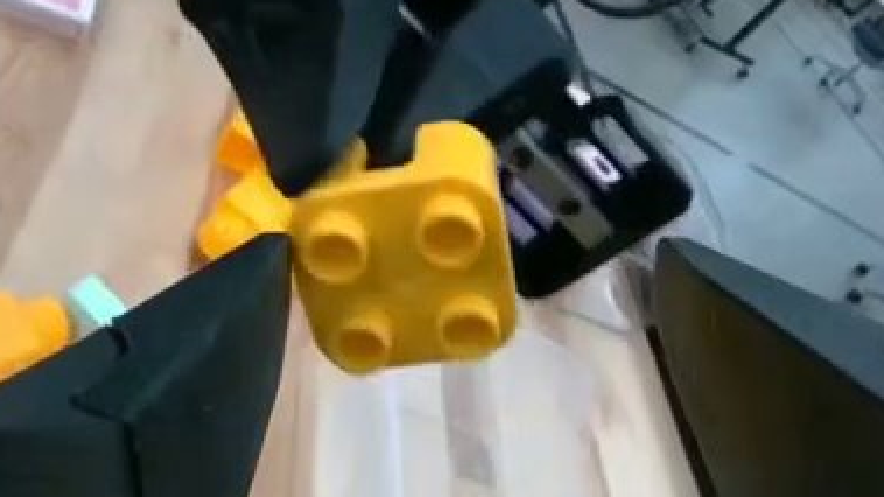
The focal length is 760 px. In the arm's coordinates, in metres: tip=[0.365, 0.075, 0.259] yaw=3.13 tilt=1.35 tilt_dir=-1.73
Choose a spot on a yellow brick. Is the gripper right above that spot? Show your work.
Yellow brick: pixel (402, 239)
Where the gripper would land: (472, 271)
Error right in the image ≈ -0.010 m
Error up in the image ≈ 0.002 m
Image right, in the arm's axes = (cos(yaw), sin(yaw)) = (cos(3.13), sin(3.13)) = (-1.000, 0.012)
Image up, in the arm's axes = (-sin(yaw), cos(yaw)) = (-0.012, -1.000)
Move = error right × image right + error up × image up = -0.010 × (-1.000, 0.012) + 0.002 × (-0.012, -1.000) = (0.010, -0.002) m
Goal = tip + move = (0.365, 0.075) + (0.010, -0.002) = (0.375, 0.073) m
Distance to move = √(0.010² + (-0.002)²) = 0.010 m
Lined up (within 0.02 m)? 0.010 < 0.02, so yes
